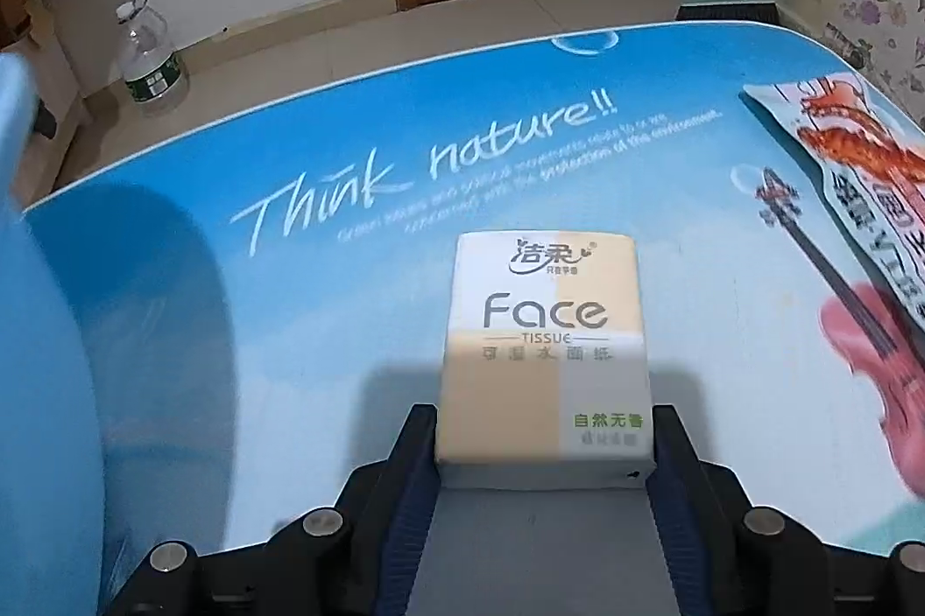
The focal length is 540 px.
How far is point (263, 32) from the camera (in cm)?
121.0
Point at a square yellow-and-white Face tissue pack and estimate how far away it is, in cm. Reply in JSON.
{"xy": [547, 389], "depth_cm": 11.2}
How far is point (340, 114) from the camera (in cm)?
20.7
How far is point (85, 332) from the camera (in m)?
0.139
